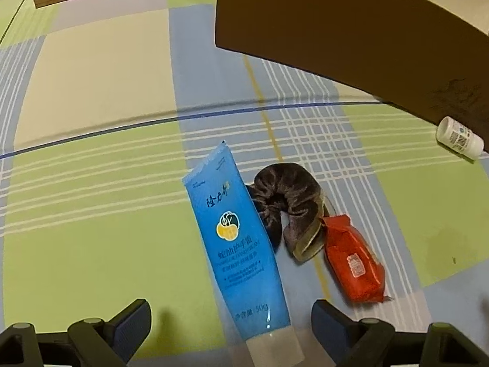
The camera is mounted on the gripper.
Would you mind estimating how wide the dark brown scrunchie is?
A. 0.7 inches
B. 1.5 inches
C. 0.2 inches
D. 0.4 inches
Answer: B. 1.5 inches
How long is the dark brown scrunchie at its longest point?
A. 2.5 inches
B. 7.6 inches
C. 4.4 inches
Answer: A. 2.5 inches
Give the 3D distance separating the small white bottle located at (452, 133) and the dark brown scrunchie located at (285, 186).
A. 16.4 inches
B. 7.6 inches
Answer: B. 7.6 inches
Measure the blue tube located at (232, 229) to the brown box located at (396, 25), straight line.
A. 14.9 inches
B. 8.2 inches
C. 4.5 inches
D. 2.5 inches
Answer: B. 8.2 inches
